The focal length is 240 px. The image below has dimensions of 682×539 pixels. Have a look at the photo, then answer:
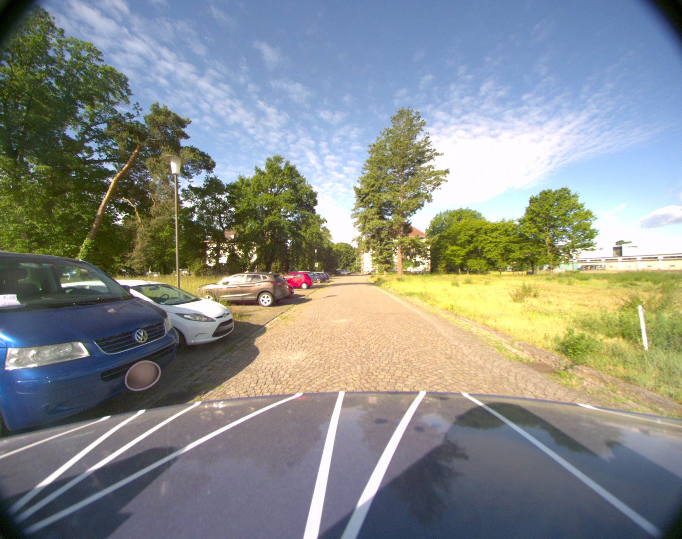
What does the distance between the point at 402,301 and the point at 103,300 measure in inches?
471

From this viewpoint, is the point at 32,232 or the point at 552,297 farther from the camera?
the point at 32,232

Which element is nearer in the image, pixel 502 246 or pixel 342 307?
pixel 342 307

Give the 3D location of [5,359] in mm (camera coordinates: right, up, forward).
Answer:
(-2869, -747, 2040)

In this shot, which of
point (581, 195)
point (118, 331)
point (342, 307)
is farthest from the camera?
point (581, 195)

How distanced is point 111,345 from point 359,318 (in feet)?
21.8

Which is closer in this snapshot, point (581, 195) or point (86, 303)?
point (86, 303)

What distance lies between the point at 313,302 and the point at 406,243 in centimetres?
2679

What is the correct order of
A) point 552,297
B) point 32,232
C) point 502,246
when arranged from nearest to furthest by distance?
point 552,297, point 32,232, point 502,246

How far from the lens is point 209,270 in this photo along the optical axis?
48033 millimetres

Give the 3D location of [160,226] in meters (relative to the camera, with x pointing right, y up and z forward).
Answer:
(-21.04, 5.22, 27.75)

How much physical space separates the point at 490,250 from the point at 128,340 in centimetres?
4748

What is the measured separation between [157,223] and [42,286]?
91.1 feet

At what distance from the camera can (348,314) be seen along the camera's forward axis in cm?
911

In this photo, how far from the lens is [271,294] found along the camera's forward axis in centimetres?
1096

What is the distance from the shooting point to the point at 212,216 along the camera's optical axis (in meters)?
41.1

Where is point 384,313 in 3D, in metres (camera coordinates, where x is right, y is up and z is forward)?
(1.65, -1.61, 9.33)

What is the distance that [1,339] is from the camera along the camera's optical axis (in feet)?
7.11

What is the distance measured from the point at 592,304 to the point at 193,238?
45806 millimetres

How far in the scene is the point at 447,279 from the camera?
1144 inches

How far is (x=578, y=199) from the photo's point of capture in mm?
28367

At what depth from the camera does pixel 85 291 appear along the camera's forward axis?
340 centimetres

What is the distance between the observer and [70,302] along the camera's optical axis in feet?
9.63
